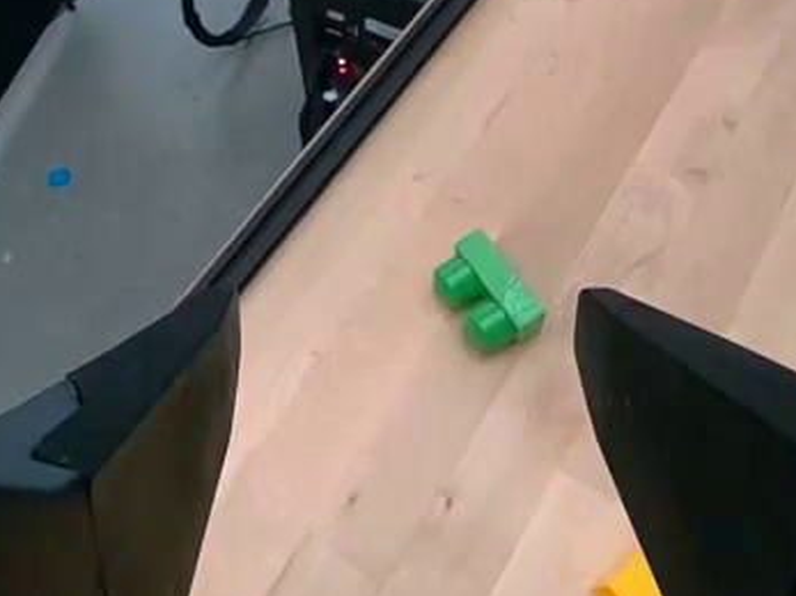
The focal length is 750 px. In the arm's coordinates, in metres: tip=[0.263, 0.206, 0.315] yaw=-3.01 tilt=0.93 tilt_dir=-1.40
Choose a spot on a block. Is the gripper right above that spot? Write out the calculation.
Block: at (480, 285)
Going straight down, the gripper lands at: (399, 581)
Gap right in the picture ≈ 0.051 m
Gap up in the picture ≈ 0.153 m
Picture right, in the arm's axes = (cos(yaw), sin(yaw)) = (cos(-3.01), sin(-3.01)) = (-0.991, -0.131)
Picture up, in the arm's axes = (-sin(yaw), cos(yaw)) = (0.131, -0.991)
Move = gap right × picture right + gap up × picture up = 0.051 × (-0.991, -0.131) + 0.153 × (0.131, -0.991) = (-0.030, -0.158) m
Goal = tip + move = (0.263, 0.206) + (-0.030, -0.158) = (0.233, 0.048) m
Distance to move = √((-0.030)² + (-0.158)²) = 0.161 m
Lined up (within 0.02 m)? 0.161 ≥ 0.02, so no
